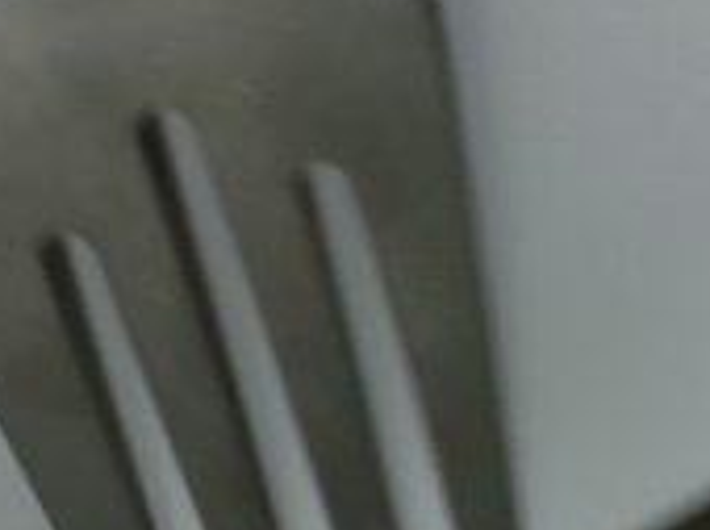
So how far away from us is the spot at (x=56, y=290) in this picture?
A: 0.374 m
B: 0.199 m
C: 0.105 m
C
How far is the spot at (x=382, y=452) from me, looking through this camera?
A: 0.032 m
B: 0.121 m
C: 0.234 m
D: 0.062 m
B
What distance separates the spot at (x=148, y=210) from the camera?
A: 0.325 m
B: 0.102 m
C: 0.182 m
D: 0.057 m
B
